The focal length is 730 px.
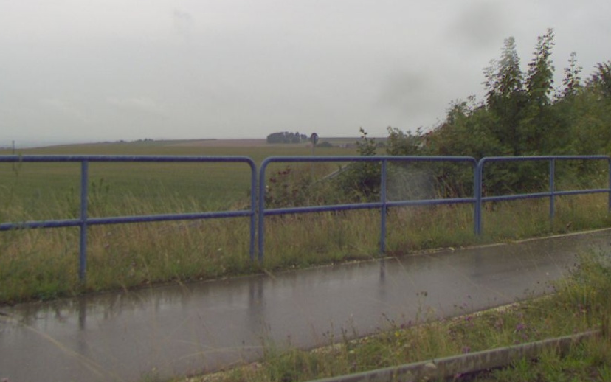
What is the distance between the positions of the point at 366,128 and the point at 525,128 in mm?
3956

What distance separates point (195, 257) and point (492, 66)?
10587 mm

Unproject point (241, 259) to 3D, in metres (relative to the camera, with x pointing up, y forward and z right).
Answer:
(-0.69, 7.81, -0.68)

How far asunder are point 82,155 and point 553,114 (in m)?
11.9

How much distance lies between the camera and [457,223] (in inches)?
421

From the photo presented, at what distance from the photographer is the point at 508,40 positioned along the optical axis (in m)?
17.1

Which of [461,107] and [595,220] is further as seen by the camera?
[461,107]

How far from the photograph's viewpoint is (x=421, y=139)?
19.1 metres

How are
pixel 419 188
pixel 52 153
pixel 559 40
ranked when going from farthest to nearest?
pixel 419 188
pixel 559 40
pixel 52 153

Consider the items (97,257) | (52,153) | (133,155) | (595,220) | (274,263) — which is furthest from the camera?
(595,220)

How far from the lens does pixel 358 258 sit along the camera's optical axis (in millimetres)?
8775

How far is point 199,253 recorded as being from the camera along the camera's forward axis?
25.5 feet

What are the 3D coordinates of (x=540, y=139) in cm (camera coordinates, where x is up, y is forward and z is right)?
(120, 1805, 566)

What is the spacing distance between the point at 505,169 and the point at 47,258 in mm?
10823

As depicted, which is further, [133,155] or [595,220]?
[595,220]

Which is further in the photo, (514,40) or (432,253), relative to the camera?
(514,40)

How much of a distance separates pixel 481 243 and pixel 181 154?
16.2 feet

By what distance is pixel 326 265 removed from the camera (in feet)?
28.2

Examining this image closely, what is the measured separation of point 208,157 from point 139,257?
1279mm

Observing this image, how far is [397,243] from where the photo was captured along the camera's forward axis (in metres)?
9.22

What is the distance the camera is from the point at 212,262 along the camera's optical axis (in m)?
7.52

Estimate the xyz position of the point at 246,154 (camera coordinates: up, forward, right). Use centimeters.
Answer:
(38, 781, -64)

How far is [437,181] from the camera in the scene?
17.7 metres
